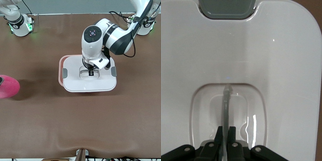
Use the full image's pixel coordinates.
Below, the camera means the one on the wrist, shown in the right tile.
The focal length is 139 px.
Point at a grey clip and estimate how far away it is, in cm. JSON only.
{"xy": [226, 8], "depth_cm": 15.4}
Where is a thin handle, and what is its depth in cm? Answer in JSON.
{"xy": [226, 103], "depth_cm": 16.7}
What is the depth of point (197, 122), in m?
0.179
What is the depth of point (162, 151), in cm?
17.4
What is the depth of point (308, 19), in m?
0.158
